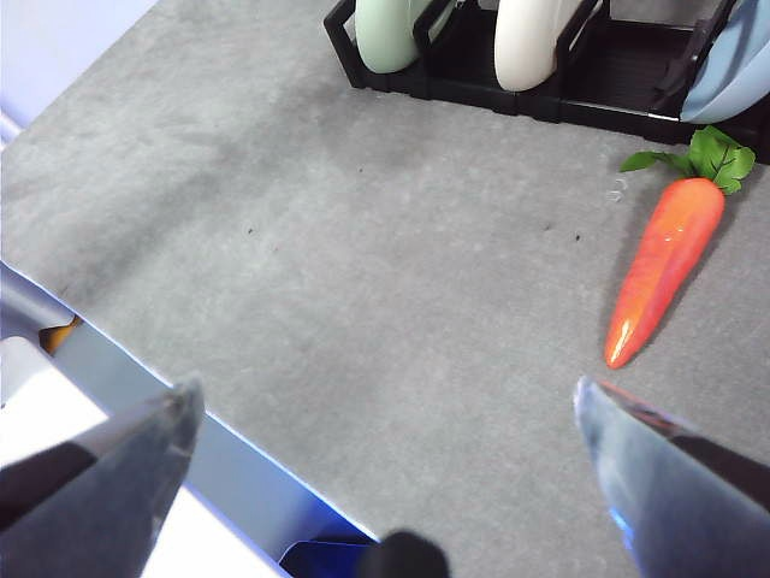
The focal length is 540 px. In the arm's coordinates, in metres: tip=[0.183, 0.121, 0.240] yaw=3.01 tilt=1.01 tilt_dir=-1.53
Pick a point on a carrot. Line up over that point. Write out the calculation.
Carrot: at (682, 223)
Going straight down, the gripper lands at: (494, 554)
Offset right in the picture ≈ 0.143 m
Offset up in the picture ≈ 0.181 m
Picture right, in the arm's axes = (cos(yaw), sin(yaw)) = (cos(3.01), sin(3.01)) = (-0.991, 0.131)
Picture up, in the arm's axes = (-sin(yaw), cos(yaw)) = (-0.131, -0.991)
Move = offset right · picture right + offset up · picture up = 0.143 · (-0.991, 0.131) + 0.181 · (-0.131, -0.991) = (-0.165, -0.161) m
Target = tip + move = (0.183, 0.121) + (-0.165, -0.161) = (0.018, -0.040) m
Distance to move = √((-0.165)² + (-0.161)²) = 0.231 m
Lined up before the move (within 0.02 m)? 0.231 ≥ 0.02, so no
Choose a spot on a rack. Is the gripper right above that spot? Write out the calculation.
Rack: at (623, 75)
Going straight down, the gripper lands at: (494, 554)
Offset right in the picture ≈ 0.149 m
Offset up in the picture ≈ 0.365 m
Picture right, in the arm's axes = (cos(yaw), sin(yaw)) = (cos(3.01), sin(3.01)) = (-0.991, 0.131)
Picture up, in the arm's axes = (-sin(yaw), cos(yaw)) = (-0.131, -0.991)
Move = offset right · picture right + offset up · picture up = 0.149 · (-0.991, 0.131) + 0.365 · (-0.131, -0.991) = (-0.195, -0.342) m
Target = tip + move = (0.183, 0.121) + (-0.195, -0.342) = (-0.012, -0.221) m
Distance to move = √((-0.195)² + (-0.342)²) = 0.394 m
Lined up (within 0.02 m)? 0.394 ≥ 0.02, so no
